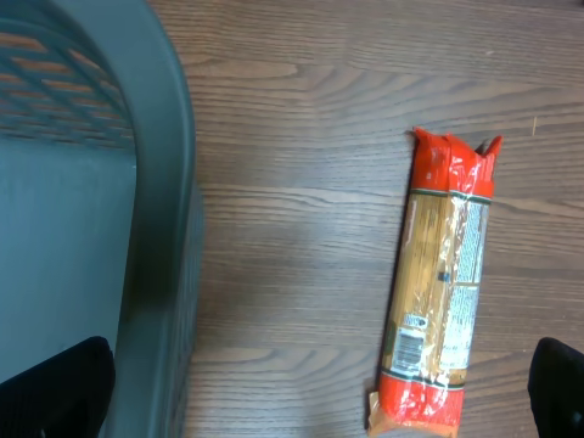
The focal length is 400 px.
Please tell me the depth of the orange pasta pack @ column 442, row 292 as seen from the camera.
It's about 14.3 inches away.
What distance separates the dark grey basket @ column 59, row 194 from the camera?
The depth is 14.7 inches.
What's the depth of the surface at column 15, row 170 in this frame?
14.6 inches or so.
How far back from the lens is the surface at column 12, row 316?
14.6 inches.
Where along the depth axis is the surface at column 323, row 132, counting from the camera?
The depth is 15.6 inches.
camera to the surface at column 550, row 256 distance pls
15.9 inches, roughly.
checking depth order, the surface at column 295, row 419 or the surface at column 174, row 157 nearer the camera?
the surface at column 174, row 157
